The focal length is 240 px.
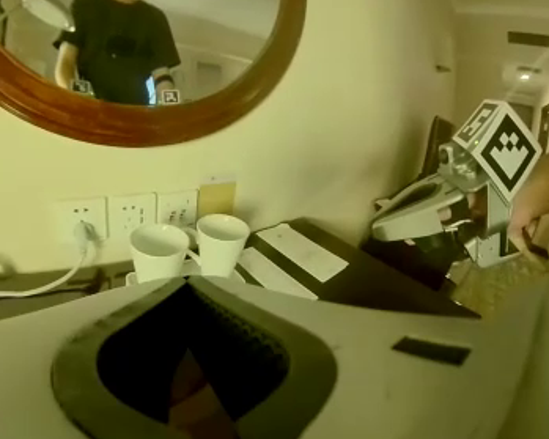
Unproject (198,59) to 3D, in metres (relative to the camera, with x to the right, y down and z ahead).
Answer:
(-0.119, -0.287, 0.349)

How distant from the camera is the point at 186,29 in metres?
0.31

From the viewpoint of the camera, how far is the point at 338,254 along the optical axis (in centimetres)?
65.0

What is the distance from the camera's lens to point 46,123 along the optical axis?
0.673 ft

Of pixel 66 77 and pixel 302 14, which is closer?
pixel 66 77

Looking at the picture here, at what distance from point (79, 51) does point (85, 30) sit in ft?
0.12

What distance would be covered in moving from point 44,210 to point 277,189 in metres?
0.56

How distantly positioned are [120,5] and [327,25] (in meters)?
0.59

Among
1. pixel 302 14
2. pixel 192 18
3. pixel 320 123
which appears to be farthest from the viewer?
pixel 320 123

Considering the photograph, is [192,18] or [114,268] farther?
[114,268]

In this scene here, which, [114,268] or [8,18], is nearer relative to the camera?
[8,18]

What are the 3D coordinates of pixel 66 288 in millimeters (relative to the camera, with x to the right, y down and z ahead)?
(-332, 144, 309)

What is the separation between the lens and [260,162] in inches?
22.94

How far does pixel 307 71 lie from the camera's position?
0.58 m

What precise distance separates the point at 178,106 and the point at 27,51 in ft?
0.87

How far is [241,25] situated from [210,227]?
0.41 m

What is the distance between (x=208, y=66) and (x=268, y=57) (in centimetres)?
15.7

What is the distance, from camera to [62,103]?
21.0 centimetres

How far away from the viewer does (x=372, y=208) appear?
1.34 meters

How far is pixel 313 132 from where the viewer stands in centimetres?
70.0

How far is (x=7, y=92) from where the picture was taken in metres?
0.14

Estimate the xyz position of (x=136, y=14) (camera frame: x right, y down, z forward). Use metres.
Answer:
(-0.196, -0.320, 0.238)

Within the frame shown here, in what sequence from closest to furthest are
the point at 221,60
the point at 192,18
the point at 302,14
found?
the point at 192,18 < the point at 221,60 < the point at 302,14
